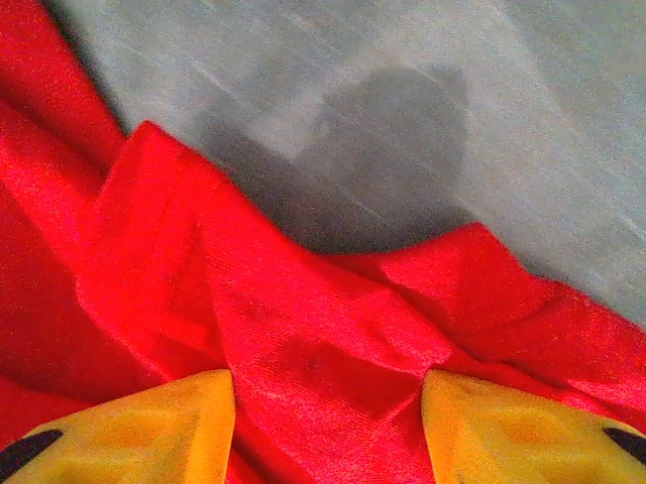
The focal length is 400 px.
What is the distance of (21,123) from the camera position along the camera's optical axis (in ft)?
0.283

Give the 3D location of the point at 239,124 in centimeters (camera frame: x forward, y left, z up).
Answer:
(8.4, 1.9, 2.4)

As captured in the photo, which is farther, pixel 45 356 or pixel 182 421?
pixel 45 356

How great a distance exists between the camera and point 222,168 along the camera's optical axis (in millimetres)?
88

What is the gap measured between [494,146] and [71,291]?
0.103 metres

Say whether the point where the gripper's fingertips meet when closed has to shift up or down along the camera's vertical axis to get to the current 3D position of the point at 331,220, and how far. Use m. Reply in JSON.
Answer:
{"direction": "up", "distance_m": 0.039}

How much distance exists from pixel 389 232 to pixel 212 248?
3.8 cm

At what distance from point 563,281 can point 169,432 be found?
3.22 inches

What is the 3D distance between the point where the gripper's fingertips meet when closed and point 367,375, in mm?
13

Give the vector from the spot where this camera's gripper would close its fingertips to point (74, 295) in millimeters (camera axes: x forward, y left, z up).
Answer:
(3, 63, 21)

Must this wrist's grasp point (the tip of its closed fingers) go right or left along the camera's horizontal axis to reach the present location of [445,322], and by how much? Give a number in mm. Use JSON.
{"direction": "right", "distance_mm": 24}

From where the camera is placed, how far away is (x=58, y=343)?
10.0 cm

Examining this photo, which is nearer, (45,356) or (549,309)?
(549,309)

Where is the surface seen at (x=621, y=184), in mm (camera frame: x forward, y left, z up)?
(77, -58, 11)

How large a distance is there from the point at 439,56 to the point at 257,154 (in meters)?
0.042

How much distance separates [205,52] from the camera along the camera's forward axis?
8.1cm

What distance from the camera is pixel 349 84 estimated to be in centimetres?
7.9

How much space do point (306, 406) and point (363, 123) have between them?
0.199ft

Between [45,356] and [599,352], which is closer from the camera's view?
[599,352]

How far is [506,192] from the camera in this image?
0.080m

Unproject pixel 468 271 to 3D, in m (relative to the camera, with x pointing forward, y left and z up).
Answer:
(0.081, -0.029, -0.007)

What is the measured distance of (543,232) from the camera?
0.266 feet

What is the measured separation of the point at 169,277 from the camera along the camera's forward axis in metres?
0.086

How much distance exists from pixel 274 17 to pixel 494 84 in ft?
0.147

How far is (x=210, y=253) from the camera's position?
8.3 centimetres
